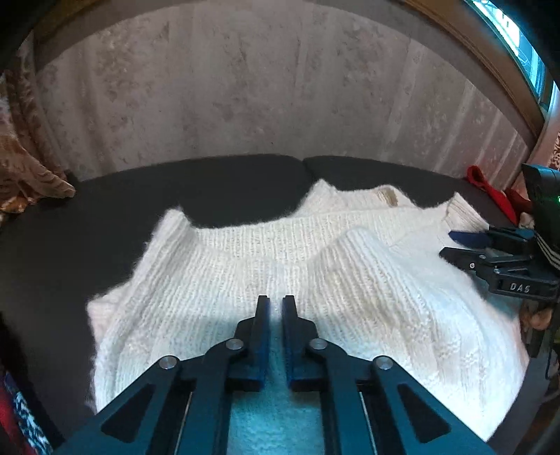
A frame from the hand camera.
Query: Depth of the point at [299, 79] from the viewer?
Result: About 9.9 in
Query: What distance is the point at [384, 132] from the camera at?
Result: About 12.6 in
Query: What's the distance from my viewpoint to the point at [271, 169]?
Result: About 10.4 in
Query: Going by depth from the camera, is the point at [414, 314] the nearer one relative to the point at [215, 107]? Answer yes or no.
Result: Yes
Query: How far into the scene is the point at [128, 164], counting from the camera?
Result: About 11.6 in
